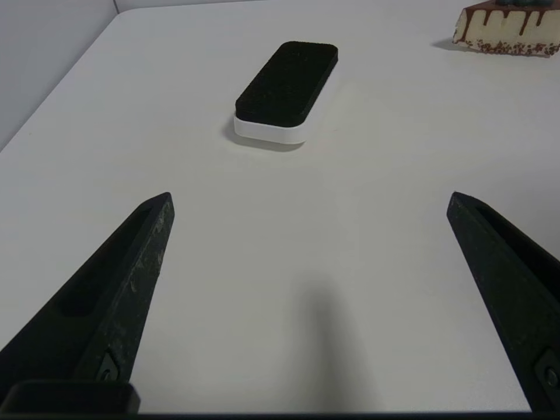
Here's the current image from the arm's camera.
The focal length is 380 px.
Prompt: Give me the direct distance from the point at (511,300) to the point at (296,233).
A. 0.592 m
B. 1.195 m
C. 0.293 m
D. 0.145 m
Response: D. 0.145 m

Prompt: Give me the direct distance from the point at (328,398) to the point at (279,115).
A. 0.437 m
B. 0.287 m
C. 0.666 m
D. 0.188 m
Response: D. 0.188 m

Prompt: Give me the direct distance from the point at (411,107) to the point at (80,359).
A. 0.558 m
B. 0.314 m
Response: B. 0.314 m

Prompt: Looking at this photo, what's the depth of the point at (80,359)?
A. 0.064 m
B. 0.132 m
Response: A. 0.064 m

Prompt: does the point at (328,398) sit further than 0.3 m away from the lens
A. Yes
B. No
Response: B. No

